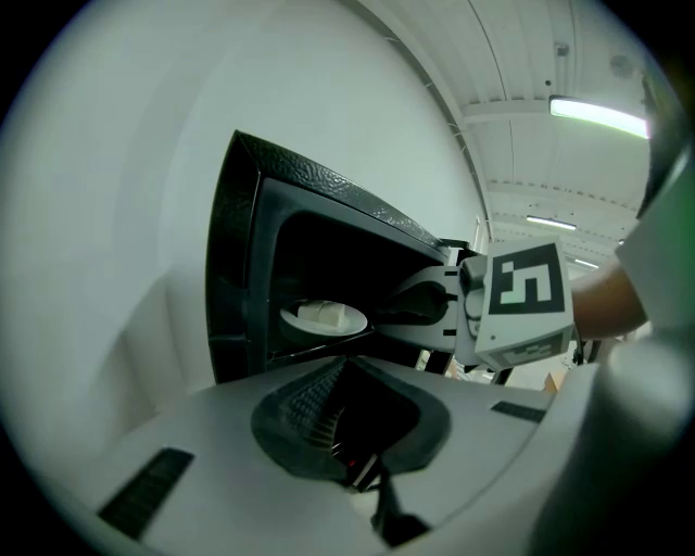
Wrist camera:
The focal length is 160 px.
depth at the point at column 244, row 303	0.08 meters
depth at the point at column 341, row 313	0.26 meters
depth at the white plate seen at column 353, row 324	0.27 meters
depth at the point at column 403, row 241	0.17 meters
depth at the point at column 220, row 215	0.06 meters
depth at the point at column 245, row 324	0.08 meters
